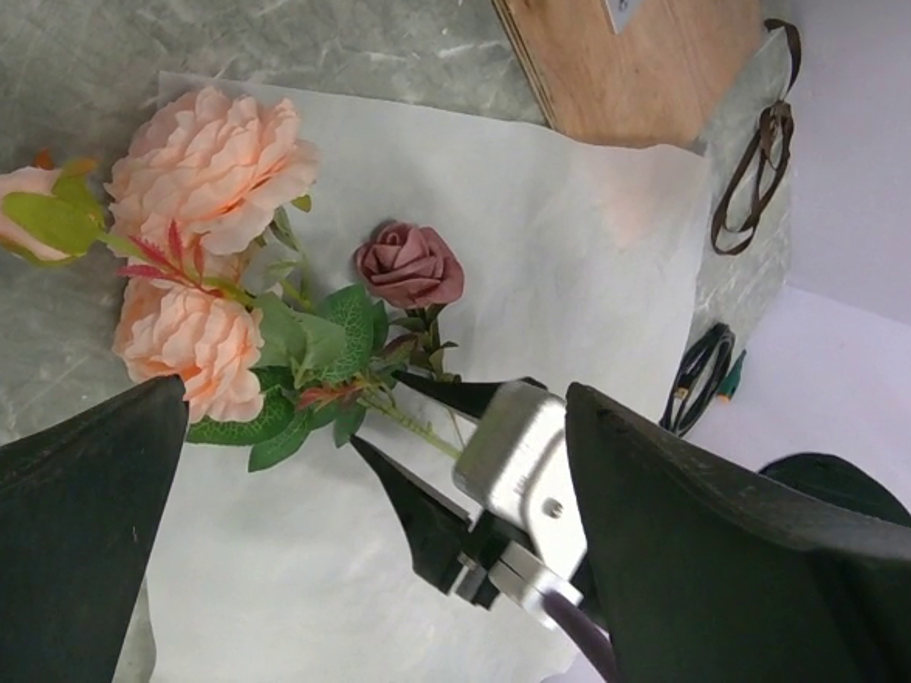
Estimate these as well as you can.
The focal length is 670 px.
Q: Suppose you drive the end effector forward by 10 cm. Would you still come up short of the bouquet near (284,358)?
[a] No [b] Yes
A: a
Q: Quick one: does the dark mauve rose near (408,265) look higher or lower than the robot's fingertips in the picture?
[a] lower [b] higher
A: b
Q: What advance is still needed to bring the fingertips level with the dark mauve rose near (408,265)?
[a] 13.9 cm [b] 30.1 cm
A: a
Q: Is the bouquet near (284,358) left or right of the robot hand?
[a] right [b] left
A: b
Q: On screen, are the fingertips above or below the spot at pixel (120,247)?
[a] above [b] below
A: b
